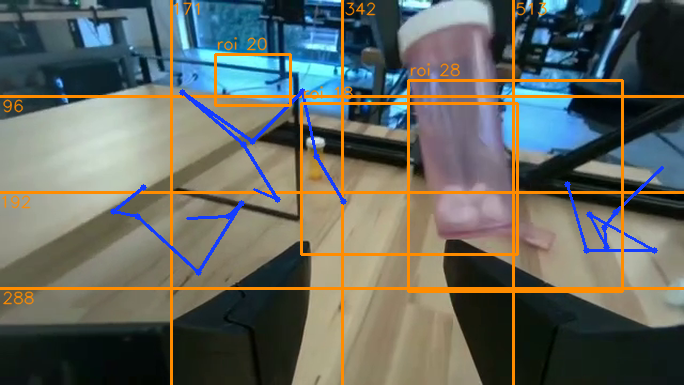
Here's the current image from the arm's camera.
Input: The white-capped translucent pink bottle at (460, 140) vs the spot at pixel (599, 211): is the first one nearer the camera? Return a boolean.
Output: True
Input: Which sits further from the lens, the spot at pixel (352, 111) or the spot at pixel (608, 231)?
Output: The spot at pixel (352, 111).
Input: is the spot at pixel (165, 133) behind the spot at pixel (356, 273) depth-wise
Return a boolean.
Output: False
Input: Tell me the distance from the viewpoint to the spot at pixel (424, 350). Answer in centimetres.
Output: Around 28.9 cm.
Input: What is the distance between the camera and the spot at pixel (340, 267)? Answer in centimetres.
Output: Around 37.2 cm.
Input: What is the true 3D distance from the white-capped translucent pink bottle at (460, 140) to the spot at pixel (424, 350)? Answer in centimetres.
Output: Around 24.8 cm.
